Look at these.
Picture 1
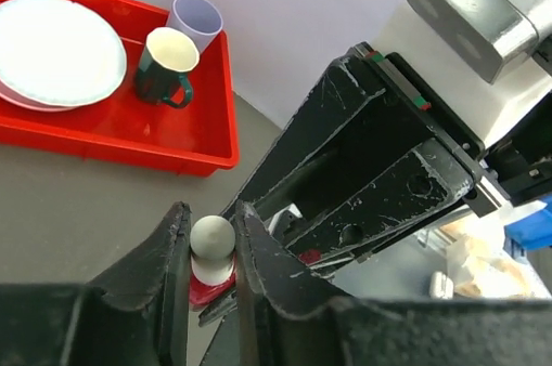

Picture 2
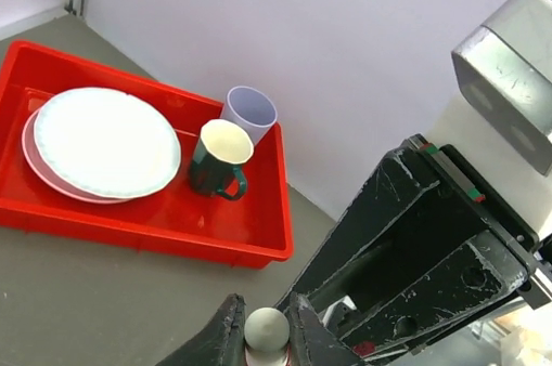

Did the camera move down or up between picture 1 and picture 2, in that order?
up
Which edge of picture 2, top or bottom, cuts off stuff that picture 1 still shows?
bottom
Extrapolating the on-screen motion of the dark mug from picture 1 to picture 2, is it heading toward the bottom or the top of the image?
the bottom
